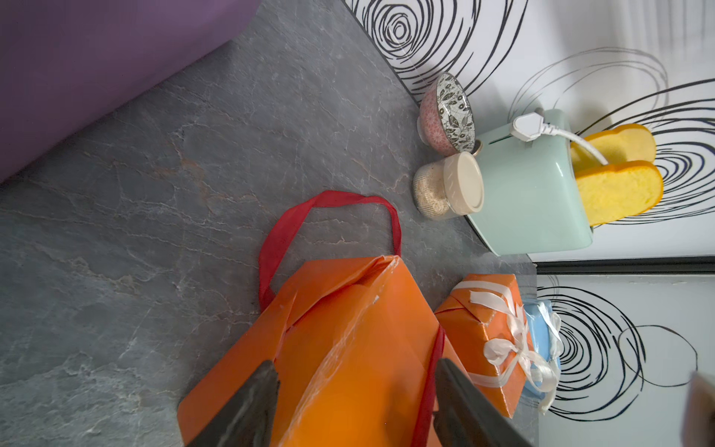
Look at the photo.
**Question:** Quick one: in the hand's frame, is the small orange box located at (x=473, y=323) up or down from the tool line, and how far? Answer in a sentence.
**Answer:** Move 6.1 inches down.

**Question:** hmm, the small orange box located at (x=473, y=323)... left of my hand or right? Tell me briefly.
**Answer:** Right!

